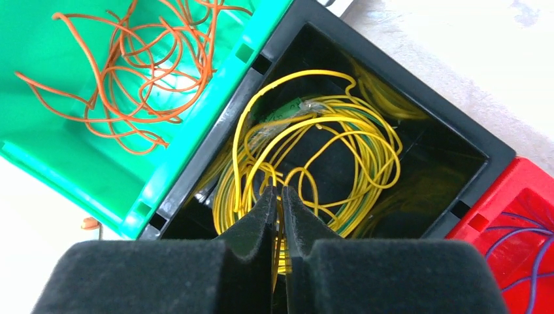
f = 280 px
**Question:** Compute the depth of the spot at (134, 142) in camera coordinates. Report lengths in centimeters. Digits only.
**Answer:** 21.1

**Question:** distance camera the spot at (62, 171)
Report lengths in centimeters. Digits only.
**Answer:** 17.7

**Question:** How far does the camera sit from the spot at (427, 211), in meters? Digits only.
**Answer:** 0.141

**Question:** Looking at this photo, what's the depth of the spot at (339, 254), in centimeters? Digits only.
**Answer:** 3.3

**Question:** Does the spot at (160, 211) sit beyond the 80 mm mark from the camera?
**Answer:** yes

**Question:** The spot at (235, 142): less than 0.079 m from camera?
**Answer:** no

